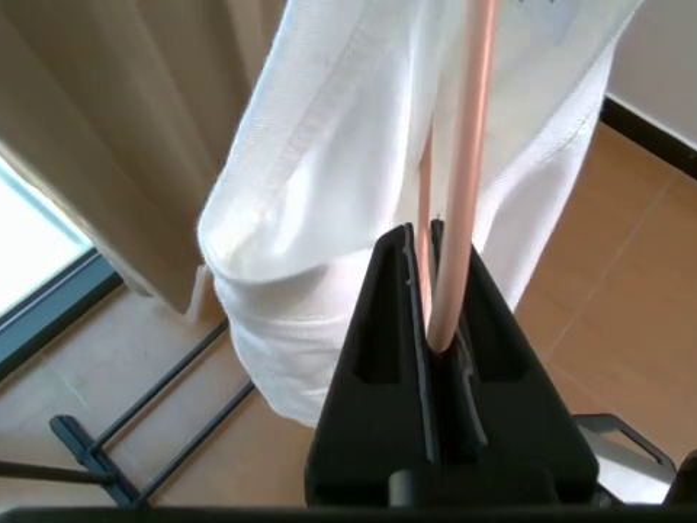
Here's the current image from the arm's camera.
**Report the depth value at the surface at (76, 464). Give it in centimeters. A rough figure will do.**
111 centimeters.

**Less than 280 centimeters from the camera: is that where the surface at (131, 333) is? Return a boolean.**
True

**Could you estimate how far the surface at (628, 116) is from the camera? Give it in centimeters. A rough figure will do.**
149 centimeters.

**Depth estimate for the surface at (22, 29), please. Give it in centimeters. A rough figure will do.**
62 centimeters.

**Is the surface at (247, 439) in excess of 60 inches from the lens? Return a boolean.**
False

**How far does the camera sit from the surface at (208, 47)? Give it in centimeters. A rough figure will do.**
79 centimeters.

